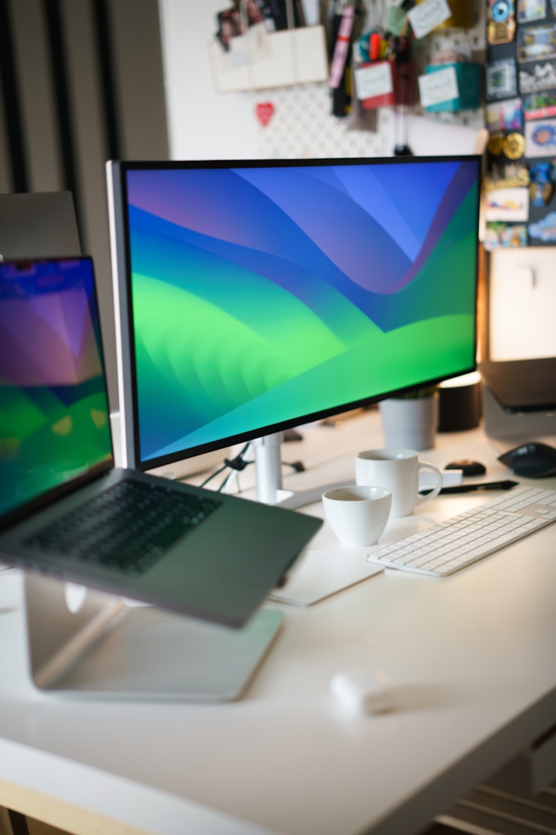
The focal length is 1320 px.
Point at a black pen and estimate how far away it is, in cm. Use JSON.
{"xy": [476, 487], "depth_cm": 181.2}
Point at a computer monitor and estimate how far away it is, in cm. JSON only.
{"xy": [284, 293], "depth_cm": 167.3}
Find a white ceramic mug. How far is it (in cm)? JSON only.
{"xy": [396, 476], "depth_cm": 170.1}
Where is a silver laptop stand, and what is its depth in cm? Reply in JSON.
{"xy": [137, 648], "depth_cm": 134.6}
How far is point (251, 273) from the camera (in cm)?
162.4
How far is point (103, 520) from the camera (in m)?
1.293
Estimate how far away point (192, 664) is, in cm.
130.8
